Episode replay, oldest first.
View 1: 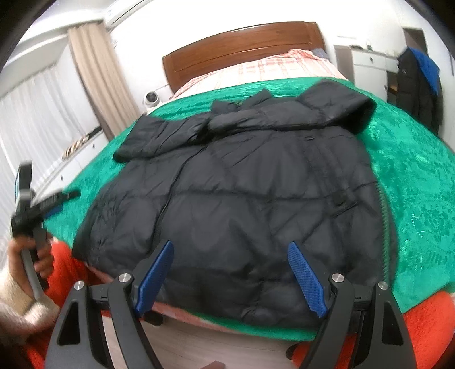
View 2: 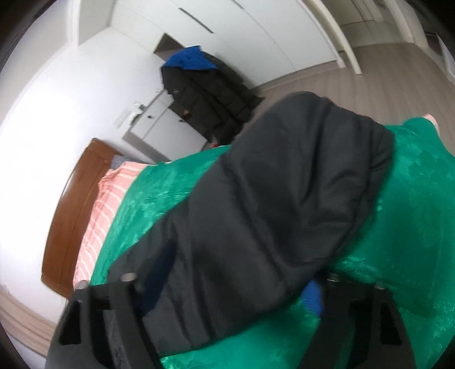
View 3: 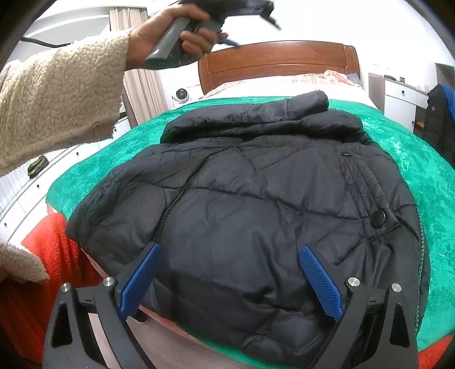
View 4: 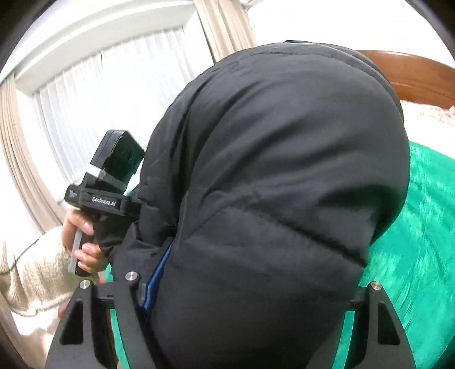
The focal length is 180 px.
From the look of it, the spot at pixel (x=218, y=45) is 64.5 inches from the camera.
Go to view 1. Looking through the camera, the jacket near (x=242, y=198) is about 6.9 inches away.
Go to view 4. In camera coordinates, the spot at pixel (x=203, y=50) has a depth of 71.3 inches.
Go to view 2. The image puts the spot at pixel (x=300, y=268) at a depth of 3.4 inches.
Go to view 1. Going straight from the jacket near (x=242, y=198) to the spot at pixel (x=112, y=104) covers 106.6 inches.
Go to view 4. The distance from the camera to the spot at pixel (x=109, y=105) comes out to 66.6 inches.
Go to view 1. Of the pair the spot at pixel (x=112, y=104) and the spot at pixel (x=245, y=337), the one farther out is the spot at pixel (x=112, y=104).
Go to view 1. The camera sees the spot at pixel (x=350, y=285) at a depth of 2.3 inches.
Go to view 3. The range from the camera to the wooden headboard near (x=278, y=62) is 57.4 inches.
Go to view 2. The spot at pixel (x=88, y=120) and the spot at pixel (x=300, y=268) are 92.0 inches apart.
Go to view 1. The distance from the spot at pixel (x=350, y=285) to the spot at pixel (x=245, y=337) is 25.4 inches.
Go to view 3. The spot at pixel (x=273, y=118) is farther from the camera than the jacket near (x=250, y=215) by 7.0 inches.
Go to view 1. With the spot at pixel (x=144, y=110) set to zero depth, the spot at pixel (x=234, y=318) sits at -85.0 inches.
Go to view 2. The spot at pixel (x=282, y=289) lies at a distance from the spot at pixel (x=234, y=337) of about 3.2 inches.
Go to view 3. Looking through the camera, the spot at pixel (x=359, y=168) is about 6.3 inches away.
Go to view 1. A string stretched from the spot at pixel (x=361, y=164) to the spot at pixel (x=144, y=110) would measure 115.0 inches.
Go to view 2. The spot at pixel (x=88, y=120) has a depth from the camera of 55.3 inches.
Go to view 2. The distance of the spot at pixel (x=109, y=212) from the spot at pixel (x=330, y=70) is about 93.7 inches.
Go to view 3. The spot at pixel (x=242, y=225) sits 5.8 inches from the camera.
